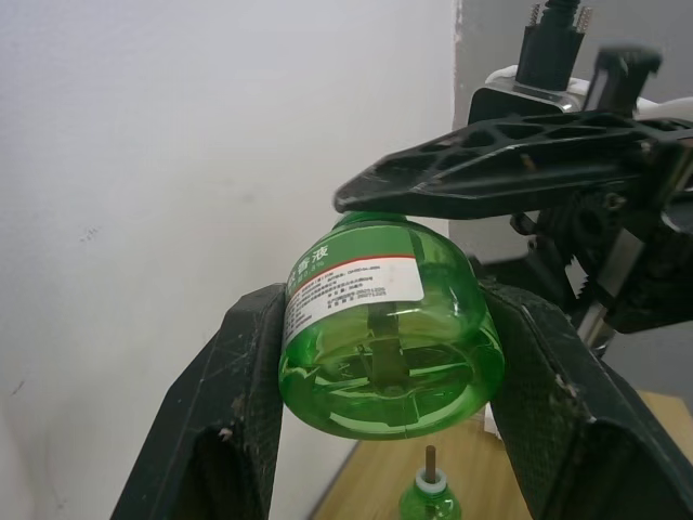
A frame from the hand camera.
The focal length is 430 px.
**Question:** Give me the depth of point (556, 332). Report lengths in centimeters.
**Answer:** 6.8 centimeters

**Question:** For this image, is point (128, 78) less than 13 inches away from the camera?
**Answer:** yes

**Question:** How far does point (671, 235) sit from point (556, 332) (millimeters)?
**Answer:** 53 millimeters

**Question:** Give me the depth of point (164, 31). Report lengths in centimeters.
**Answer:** 20.3 centimeters

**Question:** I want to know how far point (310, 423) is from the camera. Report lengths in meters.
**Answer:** 0.080 meters

